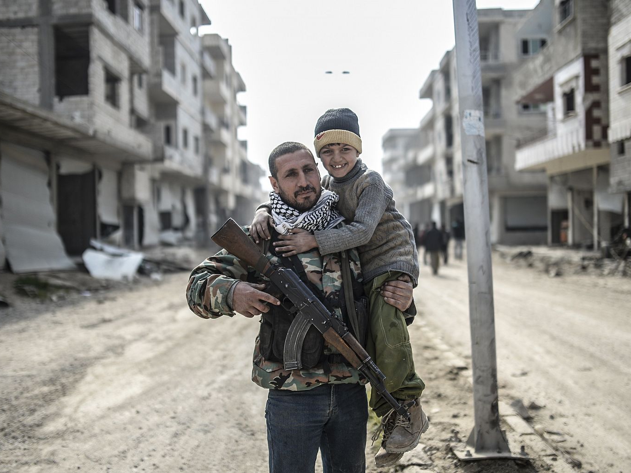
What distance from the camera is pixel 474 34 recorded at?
297 cm

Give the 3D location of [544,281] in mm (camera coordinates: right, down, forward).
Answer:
(6699, 1321, 13254)

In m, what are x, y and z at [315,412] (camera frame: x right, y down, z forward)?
(0.00, 0.72, 1.86)

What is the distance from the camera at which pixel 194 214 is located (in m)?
29.2

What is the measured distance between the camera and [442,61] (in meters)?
34.1

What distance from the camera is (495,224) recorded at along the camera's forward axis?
28.8 m

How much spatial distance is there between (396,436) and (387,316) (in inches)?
20.2

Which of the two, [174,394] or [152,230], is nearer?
[174,394]

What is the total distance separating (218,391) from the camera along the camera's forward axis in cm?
467

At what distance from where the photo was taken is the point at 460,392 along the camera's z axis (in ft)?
14.8

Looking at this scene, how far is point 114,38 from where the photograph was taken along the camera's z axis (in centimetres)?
1593

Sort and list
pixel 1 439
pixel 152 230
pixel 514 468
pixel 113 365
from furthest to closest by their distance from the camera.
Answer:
pixel 152 230 → pixel 113 365 → pixel 1 439 → pixel 514 468

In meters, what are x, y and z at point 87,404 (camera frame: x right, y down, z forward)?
(-2.13, 1.57, 4.28)

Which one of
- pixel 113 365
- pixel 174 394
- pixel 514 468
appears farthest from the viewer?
pixel 113 365

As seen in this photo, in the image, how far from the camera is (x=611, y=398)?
13.8 feet

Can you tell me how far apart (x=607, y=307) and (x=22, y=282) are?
12383mm

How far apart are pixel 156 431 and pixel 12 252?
397 inches

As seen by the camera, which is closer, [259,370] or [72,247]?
[259,370]

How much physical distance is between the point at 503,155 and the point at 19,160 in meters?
25.8

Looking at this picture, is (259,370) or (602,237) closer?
(259,370)

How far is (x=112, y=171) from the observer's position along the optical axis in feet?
58.7

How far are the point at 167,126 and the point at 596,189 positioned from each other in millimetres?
19492

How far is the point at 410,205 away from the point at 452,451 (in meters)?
53.7
